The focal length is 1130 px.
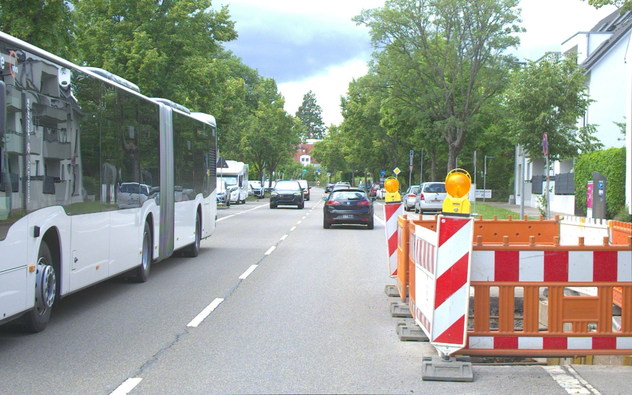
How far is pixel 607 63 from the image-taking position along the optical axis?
5722 cm

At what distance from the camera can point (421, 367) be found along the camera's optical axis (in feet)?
31.9

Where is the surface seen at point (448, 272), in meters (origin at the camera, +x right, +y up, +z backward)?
(1.07, -0.63, -9.02)

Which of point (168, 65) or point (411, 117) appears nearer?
point (168, 65)

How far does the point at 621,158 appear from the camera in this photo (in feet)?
151

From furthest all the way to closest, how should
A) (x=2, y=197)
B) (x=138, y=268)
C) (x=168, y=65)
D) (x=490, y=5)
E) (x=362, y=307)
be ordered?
1. (x=490, y=5)
2. (x=168, y=65)
3. (x=138, y=268)
4. (x=362, y=307)
5. (x=2, y=197)

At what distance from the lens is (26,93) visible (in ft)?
31.9

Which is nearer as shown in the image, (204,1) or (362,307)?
(362,307)

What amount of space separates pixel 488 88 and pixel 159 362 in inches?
2325

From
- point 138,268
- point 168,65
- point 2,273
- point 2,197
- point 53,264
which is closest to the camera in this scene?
point 2,273

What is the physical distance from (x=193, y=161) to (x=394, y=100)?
5846 centimetres

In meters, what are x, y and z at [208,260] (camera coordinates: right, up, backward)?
(-2.08, -1.31, -22.18)

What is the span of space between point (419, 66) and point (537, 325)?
54.1 metres

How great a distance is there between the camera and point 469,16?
67861 mm

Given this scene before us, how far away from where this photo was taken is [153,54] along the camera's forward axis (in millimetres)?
47817

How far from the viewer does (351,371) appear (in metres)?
9.47

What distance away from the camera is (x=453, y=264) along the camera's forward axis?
29.7ft

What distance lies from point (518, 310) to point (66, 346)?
696 cm

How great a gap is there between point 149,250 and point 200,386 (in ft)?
26.2

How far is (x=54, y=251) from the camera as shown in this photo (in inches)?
444

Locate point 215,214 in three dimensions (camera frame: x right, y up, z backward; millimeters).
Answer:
(-2120, -438, -24278)

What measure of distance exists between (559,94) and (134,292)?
80.9ft

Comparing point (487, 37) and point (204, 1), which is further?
point (487, 37)
